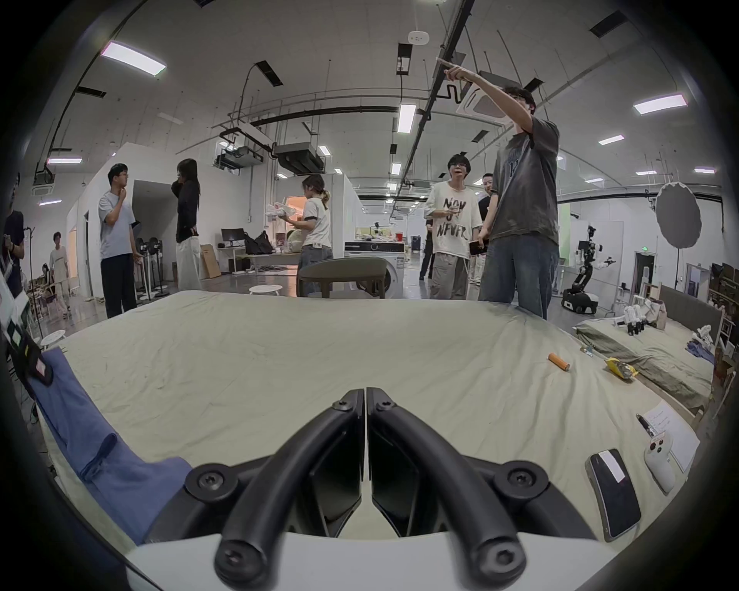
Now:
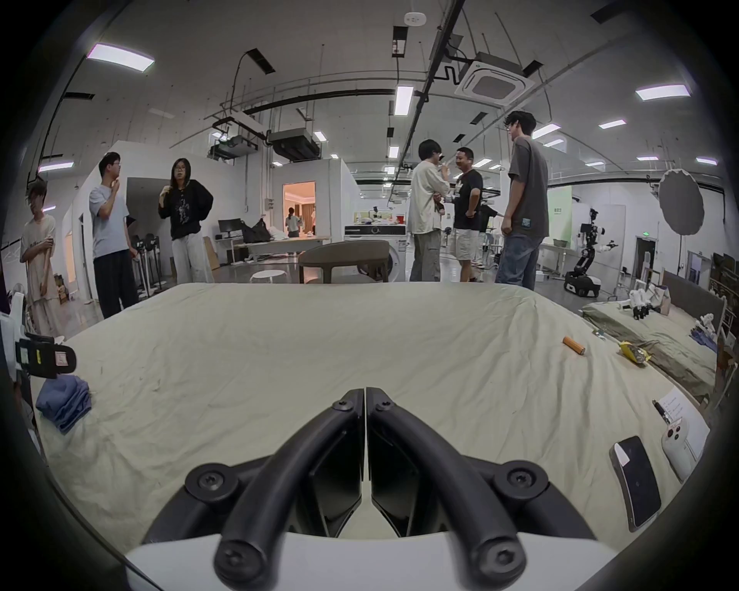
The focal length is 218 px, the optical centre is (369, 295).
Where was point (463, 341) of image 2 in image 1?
[448, 355]
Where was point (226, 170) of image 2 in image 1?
[231, 180]
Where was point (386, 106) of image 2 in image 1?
[390, 123]
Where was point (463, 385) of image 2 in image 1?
[444, 396]
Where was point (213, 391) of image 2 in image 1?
[215, 392]
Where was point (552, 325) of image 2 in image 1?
[539, 342]
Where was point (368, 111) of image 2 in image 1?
[372, 128]
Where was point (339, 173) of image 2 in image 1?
[342, 188]
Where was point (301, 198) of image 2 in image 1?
[304, 211]
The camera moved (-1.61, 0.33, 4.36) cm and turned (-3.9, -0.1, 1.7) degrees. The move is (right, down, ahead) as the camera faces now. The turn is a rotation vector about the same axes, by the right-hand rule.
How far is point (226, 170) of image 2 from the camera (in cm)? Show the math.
In image 1: (231, 180)
Lens distortion: too large to triangulate
Depth by eye ≈ 493.3 cm
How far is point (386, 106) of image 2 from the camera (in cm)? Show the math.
In image 1: (390, 123)
Lens distortion: too large to triangulate
Depth by eye ≈ 576.7 cm
